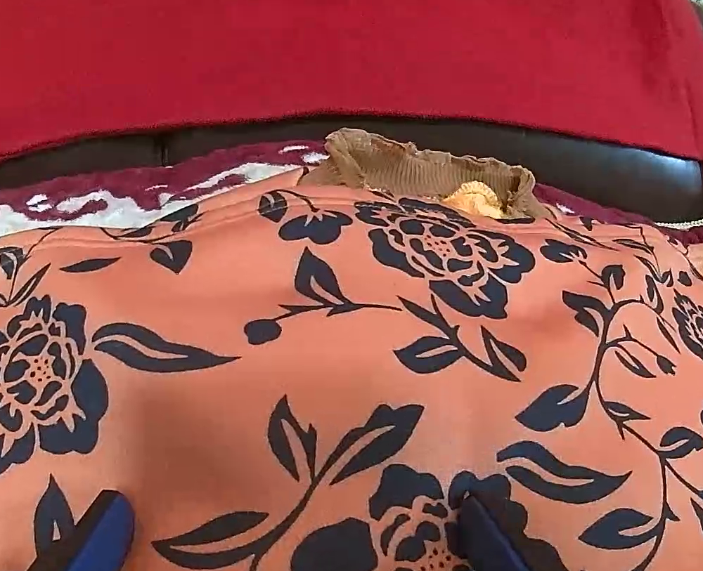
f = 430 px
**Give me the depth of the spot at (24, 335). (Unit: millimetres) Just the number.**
140

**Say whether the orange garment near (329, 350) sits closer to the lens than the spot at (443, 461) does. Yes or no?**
no

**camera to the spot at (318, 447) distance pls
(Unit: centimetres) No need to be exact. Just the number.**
11

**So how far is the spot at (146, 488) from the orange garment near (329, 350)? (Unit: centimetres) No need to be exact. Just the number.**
7

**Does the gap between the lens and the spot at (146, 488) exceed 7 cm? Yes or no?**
yes

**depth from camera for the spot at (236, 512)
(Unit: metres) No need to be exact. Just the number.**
0.10

